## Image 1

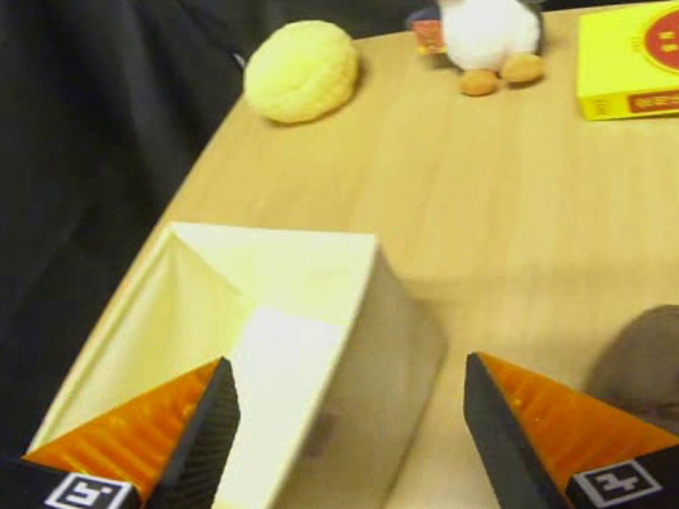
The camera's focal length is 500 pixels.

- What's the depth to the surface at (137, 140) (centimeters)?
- That's 105.8 centimetres.
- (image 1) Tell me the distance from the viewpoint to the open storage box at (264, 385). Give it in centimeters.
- Around 44.7 centimetres.
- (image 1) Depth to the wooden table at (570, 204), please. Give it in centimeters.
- Estimated at 42.4 centimetres.
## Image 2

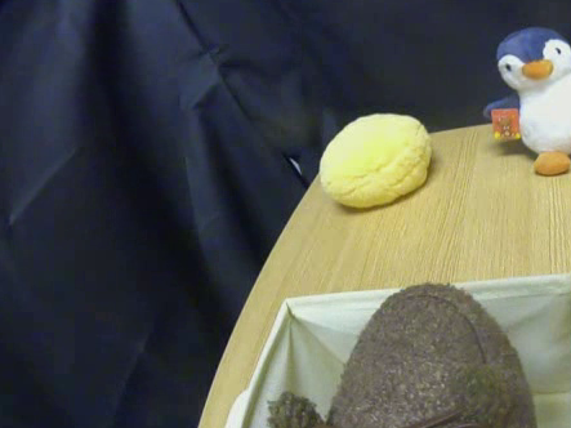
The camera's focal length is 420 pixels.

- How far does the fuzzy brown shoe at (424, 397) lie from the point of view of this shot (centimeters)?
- It's roughly 11.8 centimetres from the lens.
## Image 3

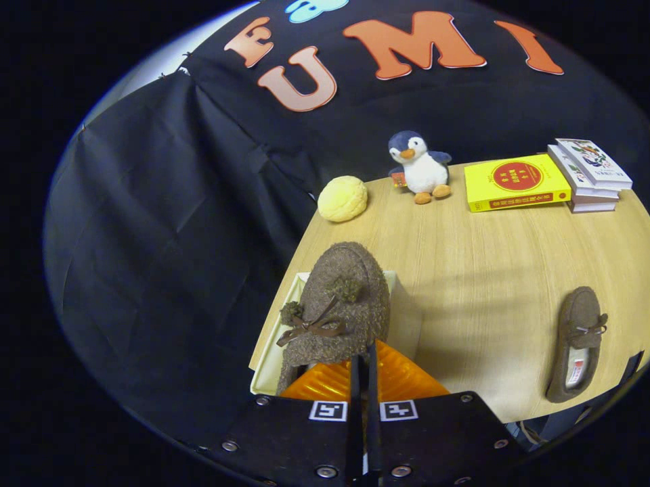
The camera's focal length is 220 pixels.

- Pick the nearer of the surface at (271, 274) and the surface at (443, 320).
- Should be the surface at (443, 320).
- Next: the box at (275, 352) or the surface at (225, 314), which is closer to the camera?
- The box at (275, 352) is nearer the lens.
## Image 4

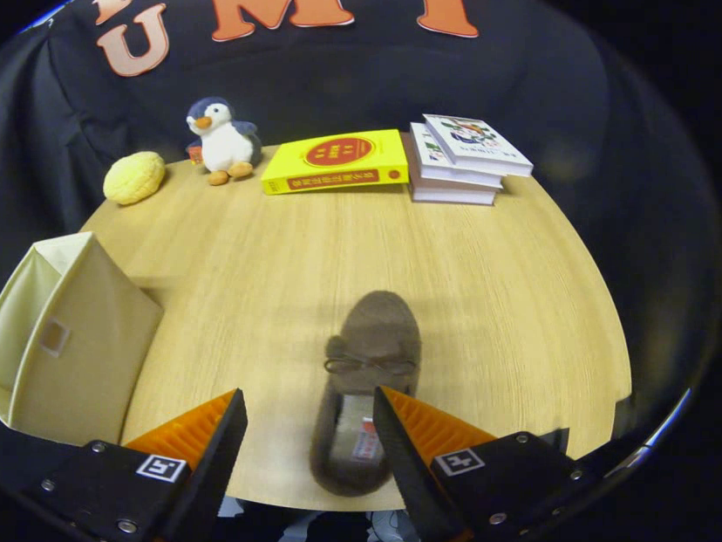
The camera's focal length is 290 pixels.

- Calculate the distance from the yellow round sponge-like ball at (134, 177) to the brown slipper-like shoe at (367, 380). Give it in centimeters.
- Just about 67.3 centimetres.
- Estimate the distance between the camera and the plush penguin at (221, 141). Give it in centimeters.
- 48.2 centimetres from the camera.
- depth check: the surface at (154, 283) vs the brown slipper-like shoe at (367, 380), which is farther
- The surface at (154, 283) sits farther back.
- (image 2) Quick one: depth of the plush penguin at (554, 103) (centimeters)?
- I'd estimate 44.4 centimetres.
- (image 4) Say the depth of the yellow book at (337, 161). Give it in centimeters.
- 46.4 centimetres, roughly.
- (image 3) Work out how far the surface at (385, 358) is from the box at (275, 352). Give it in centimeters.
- Approximately 26.6 centimetres.
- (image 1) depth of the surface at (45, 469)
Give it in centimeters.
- 8.1 centimetres.
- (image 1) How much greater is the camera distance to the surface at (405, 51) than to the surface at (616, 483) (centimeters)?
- 59.0 centimetres, approximately.
